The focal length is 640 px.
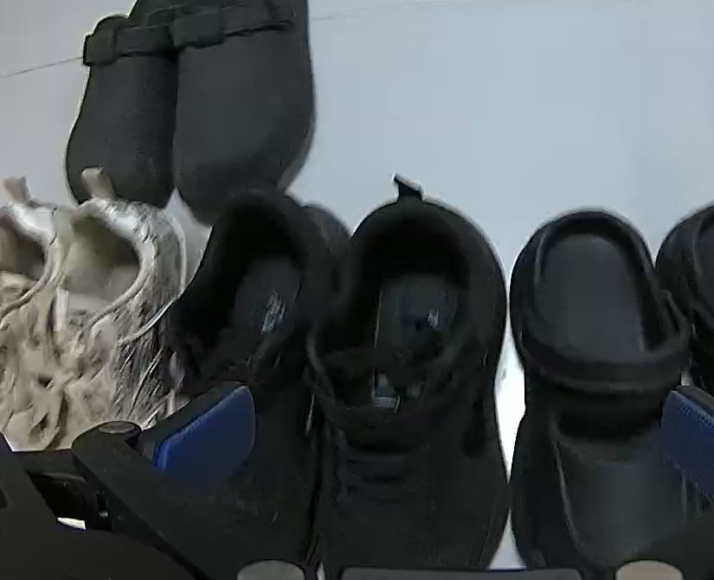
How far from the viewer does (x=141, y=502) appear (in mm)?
72

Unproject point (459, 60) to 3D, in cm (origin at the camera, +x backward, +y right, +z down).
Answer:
(-52.5, 8.5, -19.8)

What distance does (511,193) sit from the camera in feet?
1.549

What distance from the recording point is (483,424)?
37.5 centimetres

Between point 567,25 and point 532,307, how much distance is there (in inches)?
11.40

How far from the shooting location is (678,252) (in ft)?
1.222

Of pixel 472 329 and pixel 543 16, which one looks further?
pixel 543 16

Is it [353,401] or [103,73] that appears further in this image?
[103,73]

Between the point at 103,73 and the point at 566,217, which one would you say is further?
the point at 103,73

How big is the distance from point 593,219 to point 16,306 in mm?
409

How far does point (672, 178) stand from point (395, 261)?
22.7cm

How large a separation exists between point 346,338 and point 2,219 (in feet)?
1.002

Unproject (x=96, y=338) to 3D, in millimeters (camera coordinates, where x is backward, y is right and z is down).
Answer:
(-403, -174, 34)

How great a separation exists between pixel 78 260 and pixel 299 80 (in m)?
0.231

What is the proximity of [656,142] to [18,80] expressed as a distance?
716mm

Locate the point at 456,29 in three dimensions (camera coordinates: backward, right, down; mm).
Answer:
(-537, 84, -232)

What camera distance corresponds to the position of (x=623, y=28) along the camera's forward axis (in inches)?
19.47

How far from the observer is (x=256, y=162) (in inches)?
19.26

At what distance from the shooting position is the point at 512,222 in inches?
18.27

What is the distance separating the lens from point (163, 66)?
21.04 inches

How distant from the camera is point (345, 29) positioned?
569 millimetres
